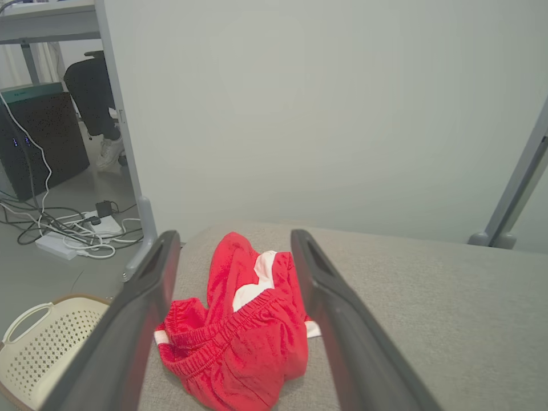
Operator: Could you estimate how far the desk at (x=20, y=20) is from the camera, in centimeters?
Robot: About 65.1 cm.
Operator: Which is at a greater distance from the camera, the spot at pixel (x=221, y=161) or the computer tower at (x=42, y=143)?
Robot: The computer tower at (x=42, y=143).
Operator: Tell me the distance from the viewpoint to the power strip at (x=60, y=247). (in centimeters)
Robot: About 103.0 cm.
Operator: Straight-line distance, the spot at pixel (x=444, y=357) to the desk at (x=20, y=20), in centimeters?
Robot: About 112.8 cm.
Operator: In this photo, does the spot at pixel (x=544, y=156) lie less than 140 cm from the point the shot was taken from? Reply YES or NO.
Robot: YES.
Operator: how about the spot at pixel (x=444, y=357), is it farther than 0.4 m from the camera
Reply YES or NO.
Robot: NO.
